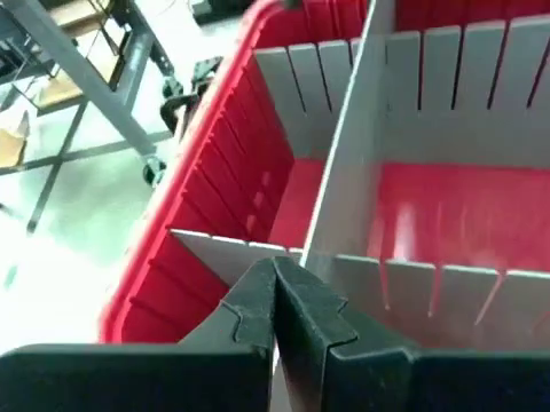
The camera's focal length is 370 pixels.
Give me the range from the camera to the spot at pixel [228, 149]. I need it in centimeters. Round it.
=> 35 cm.
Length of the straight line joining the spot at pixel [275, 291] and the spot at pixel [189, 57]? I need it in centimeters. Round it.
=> 243 cm.
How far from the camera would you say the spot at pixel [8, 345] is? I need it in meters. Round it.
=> 1.53 m.
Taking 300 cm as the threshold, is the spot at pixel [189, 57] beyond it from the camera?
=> No.
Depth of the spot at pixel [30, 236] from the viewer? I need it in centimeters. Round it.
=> 187 cm.
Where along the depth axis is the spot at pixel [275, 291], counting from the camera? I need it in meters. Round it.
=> 0.08 m.
